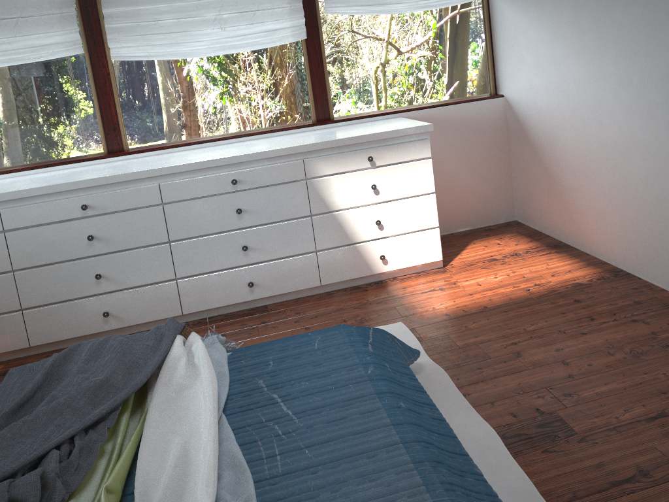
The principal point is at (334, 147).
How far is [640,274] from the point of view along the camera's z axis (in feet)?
9.70

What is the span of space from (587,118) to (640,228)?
0.65 meters

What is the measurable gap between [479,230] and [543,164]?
0.67 meters

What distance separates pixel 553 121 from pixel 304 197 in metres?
1.61

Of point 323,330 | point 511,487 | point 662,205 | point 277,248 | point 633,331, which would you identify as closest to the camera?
point 511,487

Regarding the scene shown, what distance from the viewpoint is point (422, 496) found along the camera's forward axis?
1.31m

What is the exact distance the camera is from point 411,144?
328cm

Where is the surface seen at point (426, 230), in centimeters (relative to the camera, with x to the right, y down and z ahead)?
(54, 49, 338)

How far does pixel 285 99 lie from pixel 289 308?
1.38m

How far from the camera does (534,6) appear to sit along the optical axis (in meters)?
3.51

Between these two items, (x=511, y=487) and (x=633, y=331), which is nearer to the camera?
(x=511, y=487)

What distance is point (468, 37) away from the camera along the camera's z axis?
404cm

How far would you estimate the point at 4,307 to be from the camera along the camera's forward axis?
115 inches

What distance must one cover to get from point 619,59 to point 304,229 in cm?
187

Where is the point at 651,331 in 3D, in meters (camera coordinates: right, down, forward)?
(1.35, 0.79, 2.44)

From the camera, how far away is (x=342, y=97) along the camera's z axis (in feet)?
12.8

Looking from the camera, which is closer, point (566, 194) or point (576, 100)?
point (576, 100)

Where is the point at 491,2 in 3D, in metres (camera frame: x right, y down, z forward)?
(1.10, -1.02, 4.01)

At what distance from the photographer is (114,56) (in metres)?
3.47

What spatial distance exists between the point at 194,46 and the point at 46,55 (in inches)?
33.8

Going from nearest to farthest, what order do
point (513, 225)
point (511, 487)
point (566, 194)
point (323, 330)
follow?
point (511, 487), point (323, 330), point (566, 194), point (513, 225)

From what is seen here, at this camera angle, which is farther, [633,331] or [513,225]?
[513,225]

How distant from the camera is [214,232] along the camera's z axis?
10.2ft
